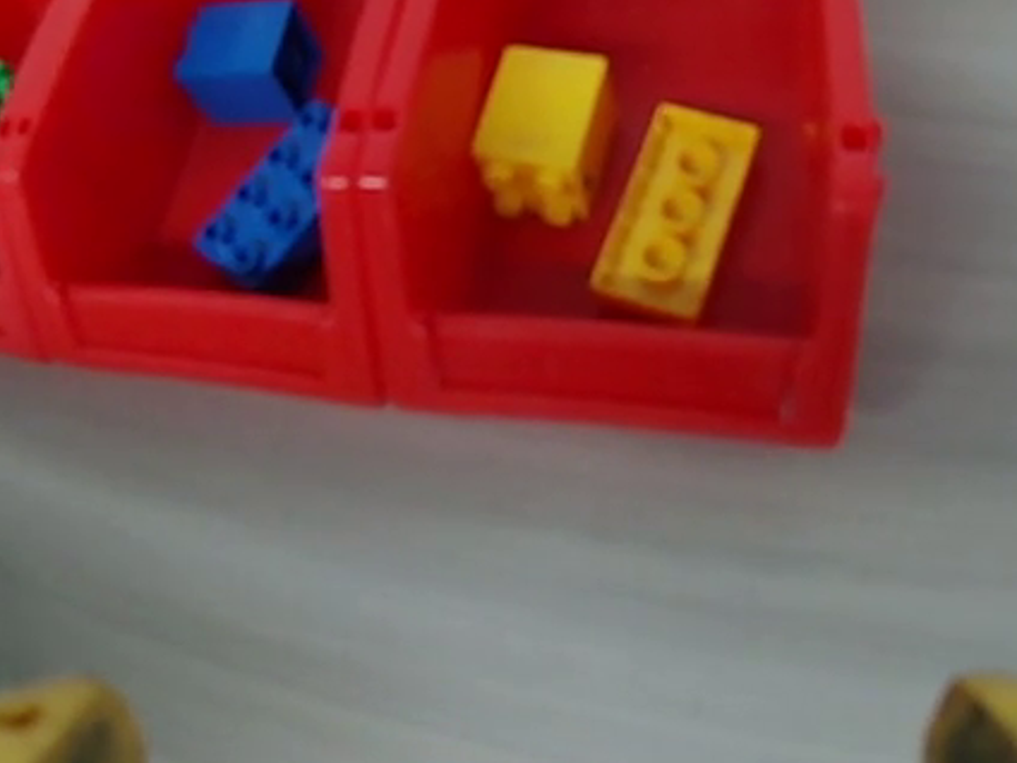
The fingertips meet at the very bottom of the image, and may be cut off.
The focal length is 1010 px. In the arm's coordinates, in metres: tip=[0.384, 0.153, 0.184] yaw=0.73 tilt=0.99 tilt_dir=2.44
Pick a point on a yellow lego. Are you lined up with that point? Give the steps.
Yellow lego: pixel (660, 250)
Going straight down, the gripper lands at: (692, 741)
Offset right in the picture: about 0.000 m
Offset up in the picture: about 0.135 m
Picture right, in the arm's axes = (cos(yaw), sin(yaw)) = (cos(0.73), sin(0.73)) = (0.745, 0.667)
Picture up, in the arm's axes = (-sin(yaw), cos(yaw)) = (-0.667, 0.745)
Move = offset right * picture right + offset up * picture up = 0.000 * (0.745, 0.667) + 0.135 * (-0.667, 0.745) = (-0.090, 0.101) m
New position = tip + move = (0.384, 0.153) + (-0.090, 0.101) = (0.294, 0.254) m
Distance to move = sqrt((-0.090)^2 + 0.101^2) = 0.135 m
Lined up (within 0.02 m)? 0.135 >= 0.02, so no
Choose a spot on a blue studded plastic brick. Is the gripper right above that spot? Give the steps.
Blue studded plastic brick: pixel (262, 238)
Going straight down, the gripper lands at: (692, 741)
Offset right in the picture: about -0.122 m
Offset up in the picture: about 0.149 m
Picture right, in the arm's axes = (cos(yaw), sin(yaw)) = (cos(0.73), sin(0.73)) = (0.745, 0.667)
Picture up, in the arm's axes = (-sin(yaw), cos(yaw)) = (-0.667, 0.745)
Move = offset right * picture right + offset up * picture up = -0.122 * (0.745, 0.667) + 0.149 * (-0.667, 0.745) = (-0.190, 0.030) m
New position = tip + move = (0.384, 0.153) + (-0.190, 0.030) = (0.194, 0.183) m
Distance to move = sqrt((-0.190)^2 + 0.030^2) = 0.192 m
Lined up (within 0.02 m)? 0.192 >= 0.02, so no
